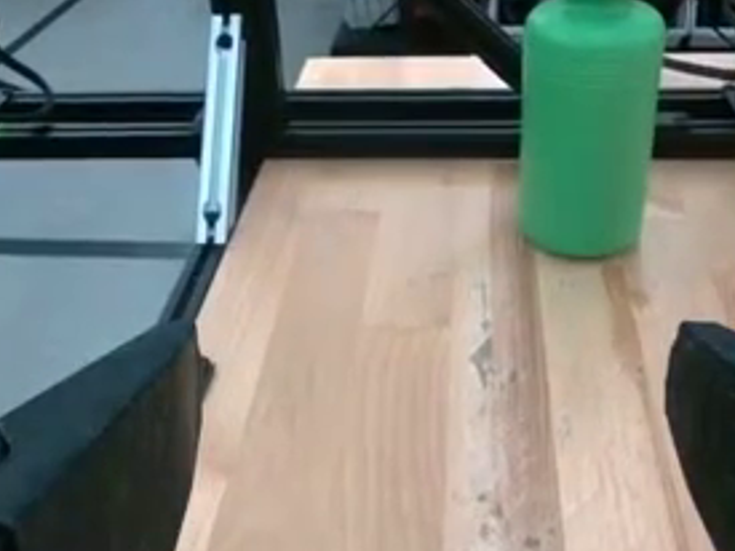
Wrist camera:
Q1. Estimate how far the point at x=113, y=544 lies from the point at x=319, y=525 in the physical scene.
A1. around 291 millimetres

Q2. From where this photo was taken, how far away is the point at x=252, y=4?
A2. around 545 millimetres

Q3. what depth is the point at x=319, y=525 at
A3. around 359 millimetres

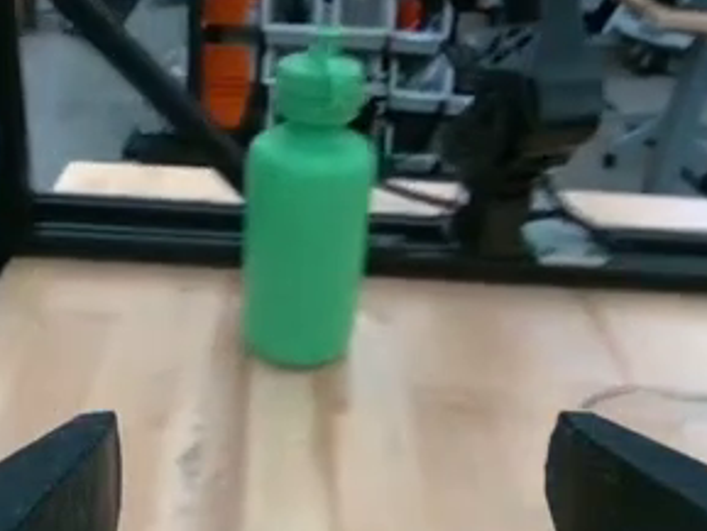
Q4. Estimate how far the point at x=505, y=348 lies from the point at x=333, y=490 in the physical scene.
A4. around 184 millimetres

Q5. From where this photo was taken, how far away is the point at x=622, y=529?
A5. around 89 millimetres

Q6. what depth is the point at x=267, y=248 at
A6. around 456 millimetres

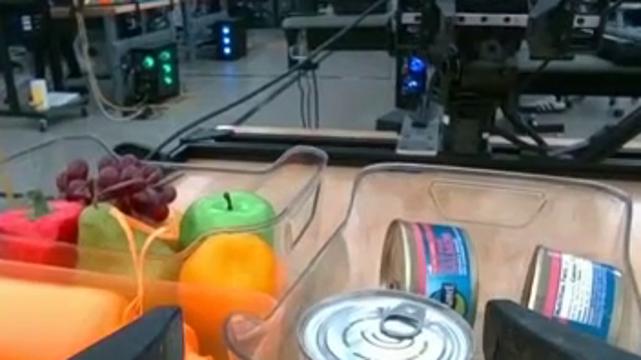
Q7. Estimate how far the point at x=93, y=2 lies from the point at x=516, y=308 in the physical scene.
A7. around 4592 millimetres

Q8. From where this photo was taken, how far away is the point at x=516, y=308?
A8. around 102 millimetres

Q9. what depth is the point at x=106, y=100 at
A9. around 4407 millimetres

